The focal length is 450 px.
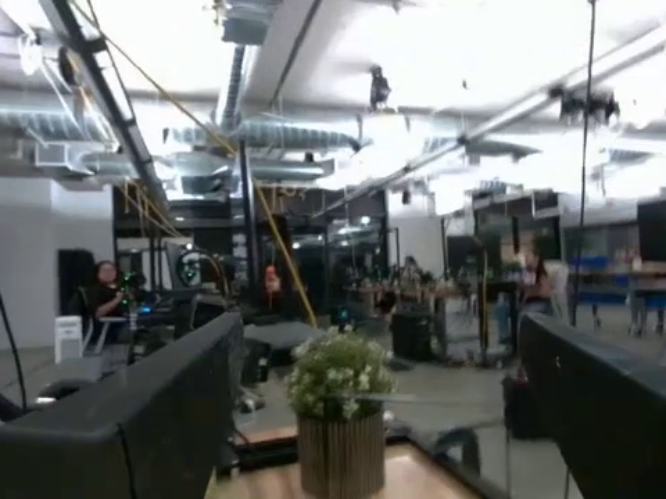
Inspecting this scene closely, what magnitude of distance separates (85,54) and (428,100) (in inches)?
122.58

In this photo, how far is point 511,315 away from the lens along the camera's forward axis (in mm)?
4630

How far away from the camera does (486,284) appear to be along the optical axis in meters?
4.661

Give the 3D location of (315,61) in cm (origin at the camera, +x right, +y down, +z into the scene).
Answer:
(-14.8, -165.6, 396.4)

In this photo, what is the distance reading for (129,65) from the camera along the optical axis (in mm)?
3986

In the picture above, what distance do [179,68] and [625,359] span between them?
450.9cm

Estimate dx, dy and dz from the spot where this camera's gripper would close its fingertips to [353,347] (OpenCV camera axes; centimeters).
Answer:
(1.6, 12.3, 54.4)

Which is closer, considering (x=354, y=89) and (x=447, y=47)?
(x=447, y=47)

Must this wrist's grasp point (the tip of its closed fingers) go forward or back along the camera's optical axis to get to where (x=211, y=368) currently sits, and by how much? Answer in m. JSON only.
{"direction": "back", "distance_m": 0.021}

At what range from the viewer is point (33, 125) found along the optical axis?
14.462 feet

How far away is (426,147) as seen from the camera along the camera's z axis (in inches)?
205.43

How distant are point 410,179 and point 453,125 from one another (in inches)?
30.40

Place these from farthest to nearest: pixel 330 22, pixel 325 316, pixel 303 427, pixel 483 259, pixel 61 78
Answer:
pixel 325 316 → pixel 483 259 → pixel 61 78 → pixel 330 22 → pixel 303 427

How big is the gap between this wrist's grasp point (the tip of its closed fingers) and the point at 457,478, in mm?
655

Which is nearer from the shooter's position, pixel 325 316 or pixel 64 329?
pixel 64 329

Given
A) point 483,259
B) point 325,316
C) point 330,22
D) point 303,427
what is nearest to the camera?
point 303,427

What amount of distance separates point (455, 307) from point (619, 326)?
1.853 metres

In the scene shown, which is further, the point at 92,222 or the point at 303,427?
the point at 92,222

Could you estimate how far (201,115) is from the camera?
15.390ft

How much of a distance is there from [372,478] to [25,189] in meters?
5.560

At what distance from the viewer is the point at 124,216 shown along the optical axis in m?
4.907

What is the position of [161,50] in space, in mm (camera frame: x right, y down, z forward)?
(-1414, -1649, 3753)

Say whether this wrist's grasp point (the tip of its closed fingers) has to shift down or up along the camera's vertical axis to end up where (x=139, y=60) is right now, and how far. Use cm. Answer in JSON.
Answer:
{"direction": "up", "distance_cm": 163.8}

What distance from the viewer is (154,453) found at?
68mm

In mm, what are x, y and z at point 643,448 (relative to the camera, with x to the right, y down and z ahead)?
(49, 32, 69)

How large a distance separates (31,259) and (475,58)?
4907 mm

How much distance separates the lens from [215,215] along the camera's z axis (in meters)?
4.821
